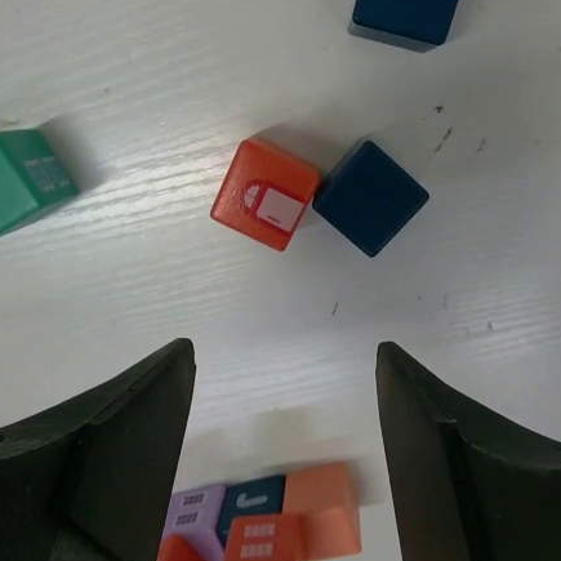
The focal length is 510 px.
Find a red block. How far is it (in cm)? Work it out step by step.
Location: (266, 195)
Endpoints: (245, 233), (286, 151)
Size in the image = √((286 - 245)² + (233 - 151)²) = 92 px
Real size ≈ 3.1 cm
Depth = focal length × real size / size in the image = 510 × 3.1 / 92 = 17.2 cm
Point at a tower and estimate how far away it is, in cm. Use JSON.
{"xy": [253, 537], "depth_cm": 20.9}
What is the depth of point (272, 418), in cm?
23.9
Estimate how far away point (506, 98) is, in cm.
18.7
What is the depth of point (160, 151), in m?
0.20
